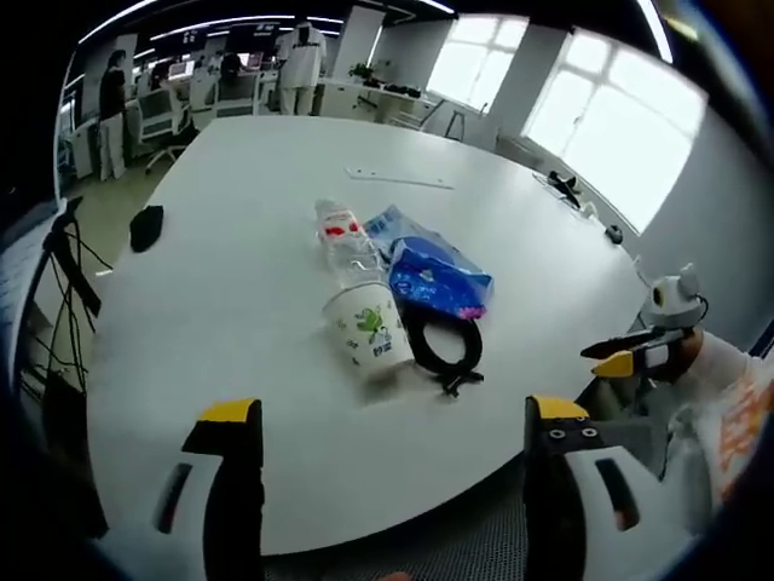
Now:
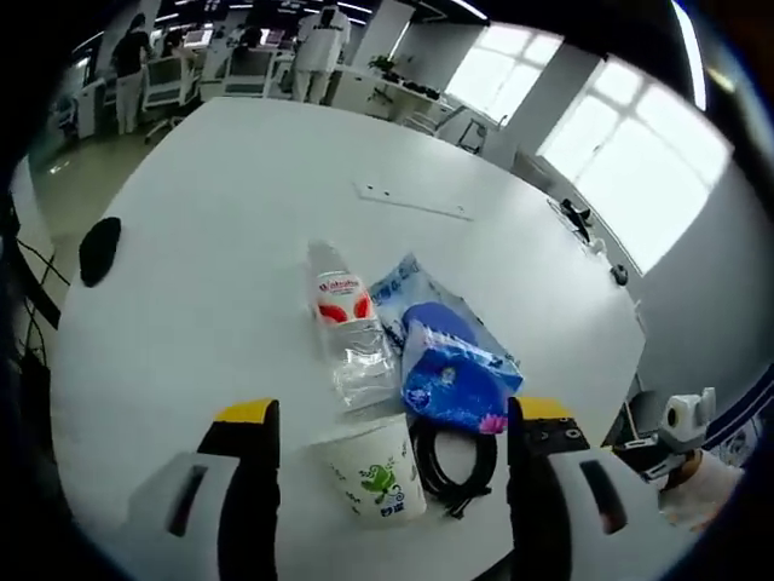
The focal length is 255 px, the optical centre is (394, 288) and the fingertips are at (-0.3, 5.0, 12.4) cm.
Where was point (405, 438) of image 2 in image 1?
[390, 300]
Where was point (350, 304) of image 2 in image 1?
[346, 225]
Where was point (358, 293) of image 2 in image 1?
[351, 220]
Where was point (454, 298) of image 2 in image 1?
[431, 234]
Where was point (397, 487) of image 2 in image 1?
[384, 328]
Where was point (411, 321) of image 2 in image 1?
[396, 245]
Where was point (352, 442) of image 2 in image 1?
[348, 294]
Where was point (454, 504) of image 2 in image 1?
[448, 381]
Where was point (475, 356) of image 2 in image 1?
[451, 266]
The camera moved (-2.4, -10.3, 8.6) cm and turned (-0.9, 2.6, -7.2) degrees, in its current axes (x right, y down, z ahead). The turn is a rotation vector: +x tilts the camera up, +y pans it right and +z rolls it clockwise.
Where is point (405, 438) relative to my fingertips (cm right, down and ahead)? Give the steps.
In image 1: (390, 300)
Lens distortion: too large to triangulate
Depth by eye: about 16.3 cm
Right of the camera: about 0.8 cm
Down from the camera: about 10.9 cm
Offset = (right, down, depth) - fingertips = (0.8, 10.9, 16.3) - (-0.3, 5.0, 12.4) = (1.1, 5.9, 3.9) cm
Between the fingers? no
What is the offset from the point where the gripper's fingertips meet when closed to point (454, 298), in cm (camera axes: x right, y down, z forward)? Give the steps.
In image 1: (431, 234)
Lens distortion: small
Corrected for the turn = (431, 234) rotated by (0.9, -2.6, 7.2) degrees = (426, 234)
Disparity in y = 234 - 298 = -64 px
Pixels from centre = 234 - 288 = -54 px
Depth = (focal length * move down - pixels from centre * move ahead) / disparity = (255 * (-10.3) - (-54) * 8.6) / (-64) = (-2626.5 - (-464.4)) / (-64) = -2162.1 / (-64) = 33.8 cm
Right of the camera = (x - centre x) * depth / focal length = (454 - 394) * 33.8 / 255 = 8.0 cm
Down from the camera = (y - centre y) * depth / focal length = (298 - 288) * 33.8 / 255 = 1.3 cm
Offset = (right, down, depth) - fingertips = (8.0, 1.3, 33.8) - (-0.3, 5.0, 12.4) = (8.3, -3.7, 21.4) cm
Between the fingers? no
